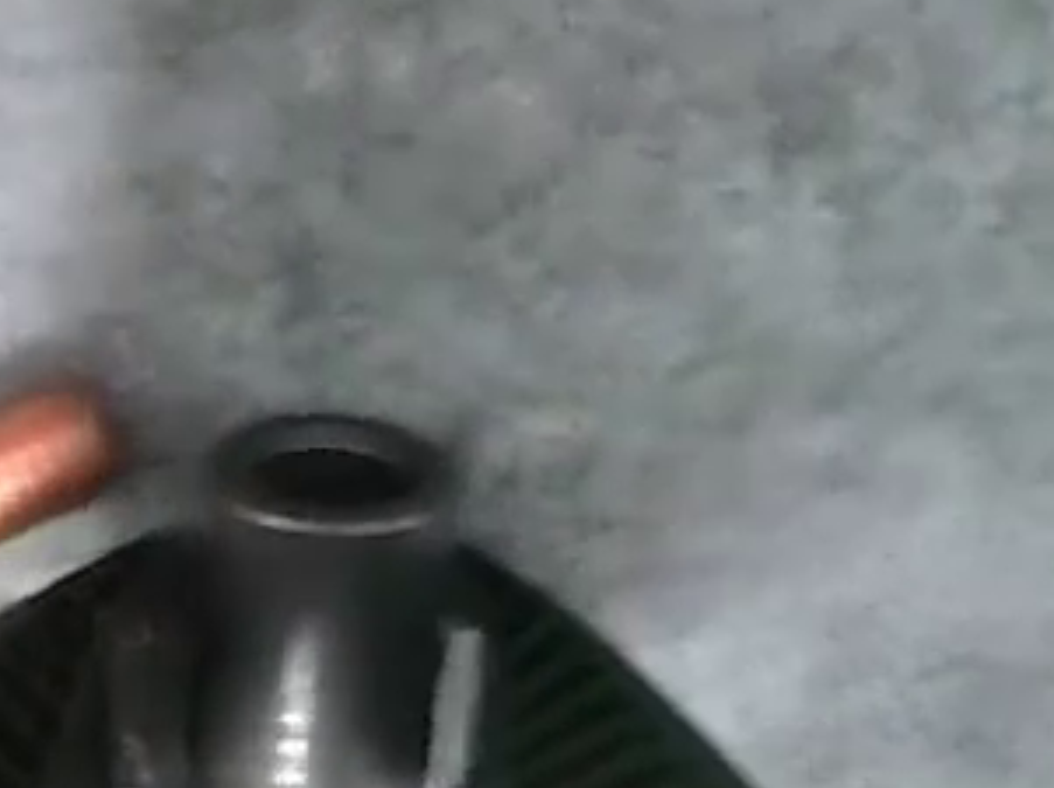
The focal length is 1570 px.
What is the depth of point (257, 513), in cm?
9.8
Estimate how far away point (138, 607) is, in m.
0.109
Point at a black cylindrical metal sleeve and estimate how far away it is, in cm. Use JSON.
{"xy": [327, 593], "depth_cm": 9.9}
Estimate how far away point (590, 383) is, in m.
0.108
